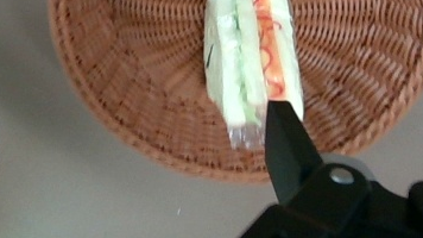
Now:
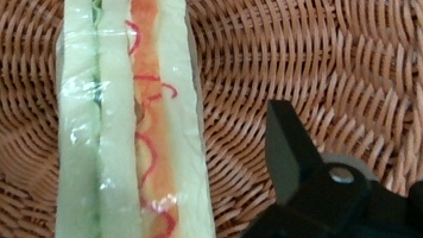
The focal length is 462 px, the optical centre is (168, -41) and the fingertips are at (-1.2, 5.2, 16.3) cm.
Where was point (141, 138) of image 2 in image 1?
[263, 48]
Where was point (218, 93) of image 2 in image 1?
[296, 33]
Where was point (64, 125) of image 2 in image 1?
[221, 40]
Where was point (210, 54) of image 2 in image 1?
[293, 7]
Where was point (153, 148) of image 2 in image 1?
[270, 53]
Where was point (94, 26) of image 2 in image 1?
out of view
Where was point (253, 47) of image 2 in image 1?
[320, 5]
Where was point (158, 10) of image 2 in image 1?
out of view
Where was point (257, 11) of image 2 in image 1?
out of view
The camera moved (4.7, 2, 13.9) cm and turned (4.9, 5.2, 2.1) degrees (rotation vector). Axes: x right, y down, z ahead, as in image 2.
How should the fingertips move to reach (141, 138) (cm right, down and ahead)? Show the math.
Match in image 1: (263, 48)
Lens distortion: small
Without the rotation = (263, 48) rotated by (-4.9, -5.2, -2.1) degrees = (225, 85)
Shift in x = 225 − 141 = 84 px
Pixels from centre = 225 − 168 = 57 px
Depth = (focal length × move right − pixels from centre × move ahead) ÷ shift = (462 × 4.7 − 57 × 13.9) ÷ 84 = (2171.4 − 792.3) ÷ 84 = 1379.1 ÷ 84 = 16.4 cm
Right of the camera = (x − centre x) × depth ÷ focal length = (141 − 168) × 16.4 ÷ 462 = -1.0 cm
Down from the camera = (y − centre y) × depth ÷ focal length = (138 − (-41)) × 16.4 ÷ 462 = 6.4 cm
From the fingertips = (right, down, depth) − fingertips = (-1.0, 6.4, 16.4) − (-1.2, 5.2, 16.3) = (0.2, 1.2, 0.1) cm
Would closing now pinch that exact spot? maybe
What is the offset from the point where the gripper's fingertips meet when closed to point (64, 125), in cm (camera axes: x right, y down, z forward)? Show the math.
Match in image 1: (221, 40)
Lens distortion: small
Without the rotation = (221, 40) rotated by (-4.9, -5.2, -2.1) degrees = (183, 80)
Shift in x = 183 − 64 = 119 px
Pixels from centre = 183 − 168 = 15 px
Depth = (focal length × move right − pixels from centre × move ahead) ÷ shift = (462 × 4.7 − 15 × 13.9) ÷ 119 = (2171.4 − 208.5) ÷ 119 = 1962.9 ÷ 119 = 16.5 cm
Right of the camera = (x − centre x) × depth ÷ focal length = (64 − 168) × 16.5 ÷ 462 = -3.7 cm
Down from the camera = (y − centre y) × depth ÷ focal length = (125 − (-41)) × 16.5 ÷ 462 = 5.9 cm
From the fingertips = (right, down, depth) − fingertips = (-3.7, 5.9, 16.5) − (-1.2, 5.2, 16.3) = (-2.5, 0.7, 0.2) cm
Would closing now pinch that exact spot? maybe
